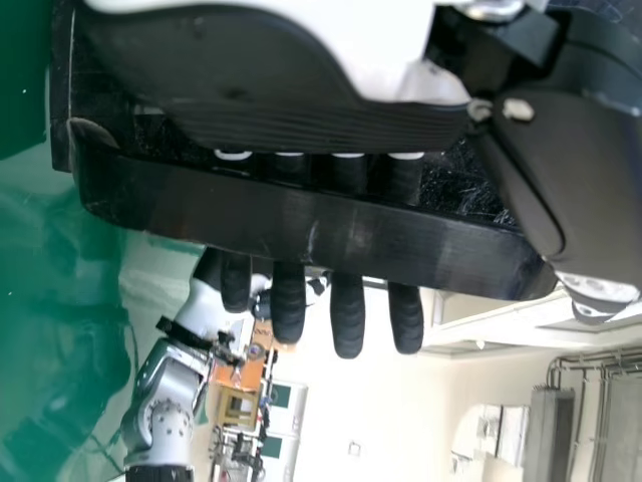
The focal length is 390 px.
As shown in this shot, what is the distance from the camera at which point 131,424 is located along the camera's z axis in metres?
0.27

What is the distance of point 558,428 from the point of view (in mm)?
3101

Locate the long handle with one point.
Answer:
(302, 229)

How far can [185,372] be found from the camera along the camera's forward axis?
0.33 metres

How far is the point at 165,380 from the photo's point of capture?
315 millimetres
